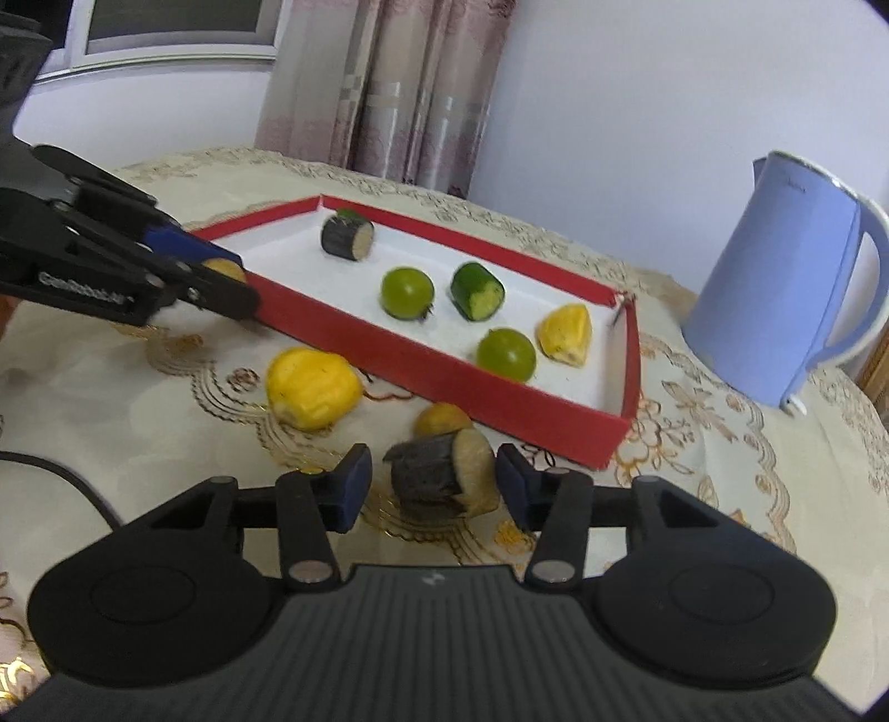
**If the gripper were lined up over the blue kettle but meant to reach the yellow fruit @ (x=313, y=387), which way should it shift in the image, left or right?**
left

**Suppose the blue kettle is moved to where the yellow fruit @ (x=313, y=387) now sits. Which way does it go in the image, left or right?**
left

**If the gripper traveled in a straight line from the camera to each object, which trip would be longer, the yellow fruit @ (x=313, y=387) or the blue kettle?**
the blue kettle

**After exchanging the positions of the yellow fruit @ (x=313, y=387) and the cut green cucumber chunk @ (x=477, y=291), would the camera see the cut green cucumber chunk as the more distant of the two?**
no

